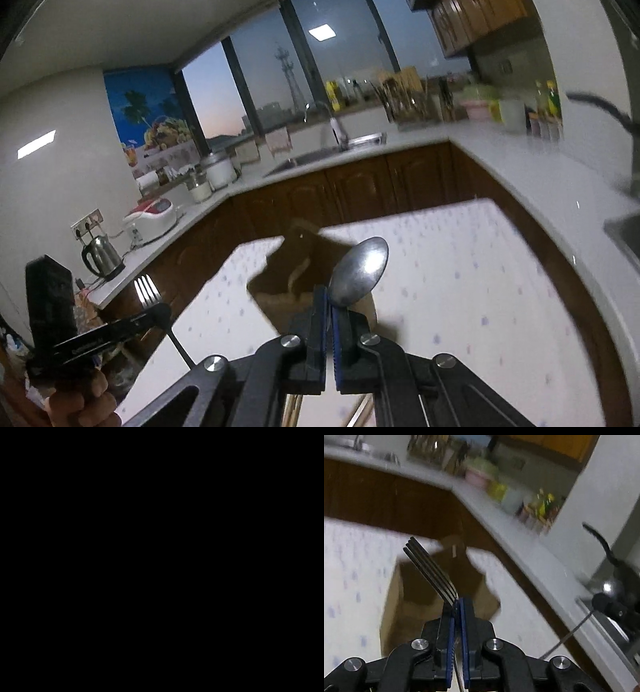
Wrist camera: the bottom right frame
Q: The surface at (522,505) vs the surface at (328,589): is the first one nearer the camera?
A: no
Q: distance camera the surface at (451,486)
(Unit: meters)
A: about 1.30 metres
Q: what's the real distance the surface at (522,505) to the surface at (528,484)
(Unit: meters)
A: about 0.37 metres
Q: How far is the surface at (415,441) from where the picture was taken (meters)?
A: about 1.32 metres
